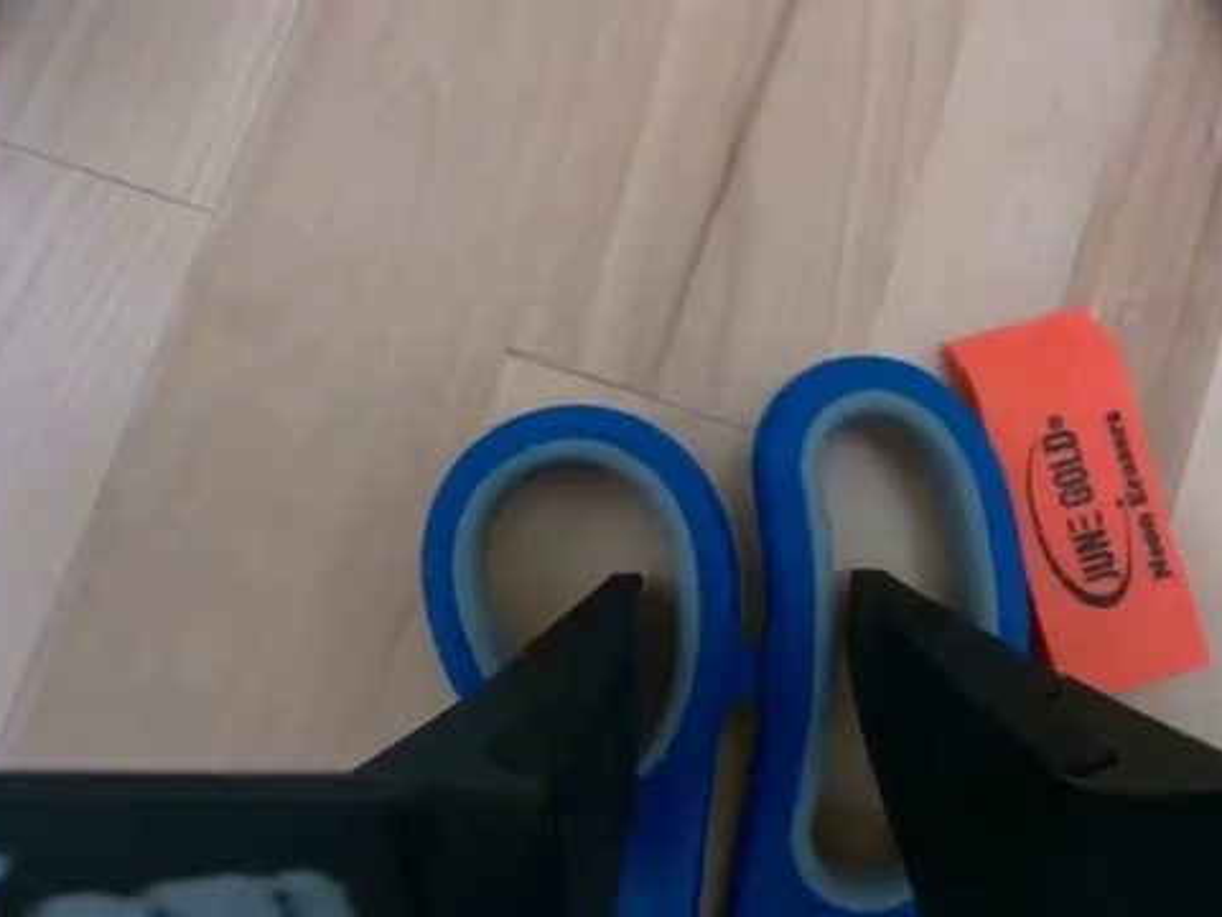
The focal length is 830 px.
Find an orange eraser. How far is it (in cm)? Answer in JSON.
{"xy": [1093, 497], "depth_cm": 10.5}
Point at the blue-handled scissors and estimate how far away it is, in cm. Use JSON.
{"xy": [724, 574], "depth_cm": 9.6}
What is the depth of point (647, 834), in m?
0.094
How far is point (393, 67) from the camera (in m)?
0.114
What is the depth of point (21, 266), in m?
0.112
